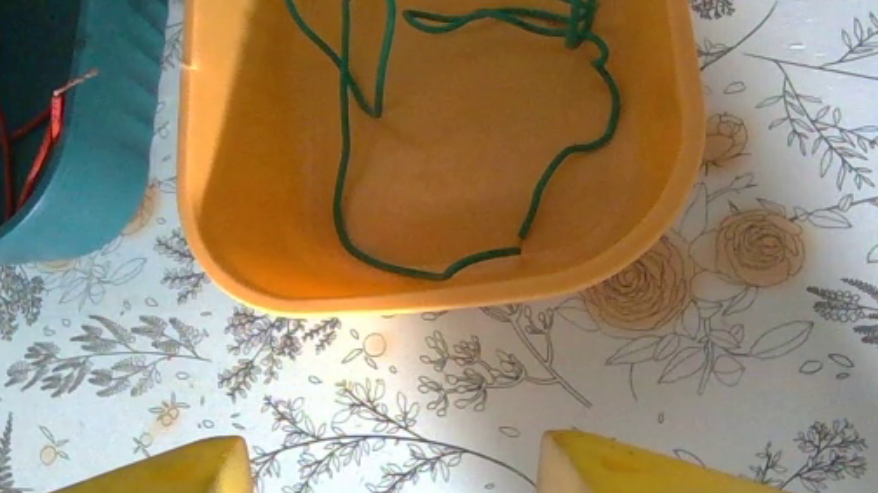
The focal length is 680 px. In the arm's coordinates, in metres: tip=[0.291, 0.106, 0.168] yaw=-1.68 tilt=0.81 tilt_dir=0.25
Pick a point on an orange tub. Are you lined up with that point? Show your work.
Orange tub: at (469, 157)
Going straight down, the gripper lands at: (550, 440)
Offset right in the image ≈ -0.020 m
Offset up in the image ≈ 0.103 m
Image right, in the arm's axes = (cos(yaw), sin(yaw)) = (cos(-1.68), sin(-1.68)) = (-0.109, -0.994)
Image up, in the arm's axes = (-sin(yaw), cos(yaw)) = (0.994, -0.109)
Move = offset right × image right + offset up × image up = -0.020 × (-0.109, -0.994) + 0.103 × (0.994, -0.109) = (0.105, 0.009) m
Goal = tip + move = (0.291, 0.106) + (0.105, 0.009) = (0.396, 0.115) m
Length of the move = √(0.105² + 0.009²) = 0.105 m
Lined up (within 0.02 m)? 0.105 ≥ 0.02, so no
